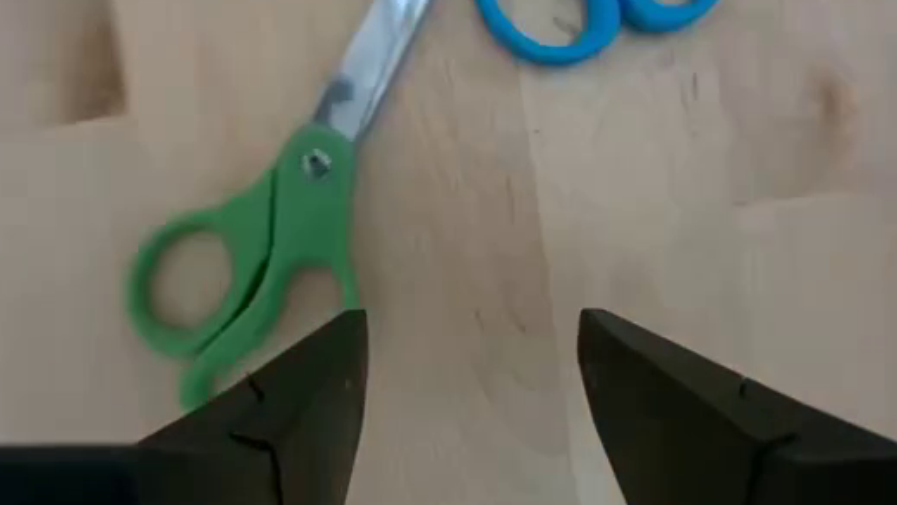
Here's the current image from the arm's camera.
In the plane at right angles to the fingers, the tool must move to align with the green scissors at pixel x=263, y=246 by 5 cm left and 1 cm up.
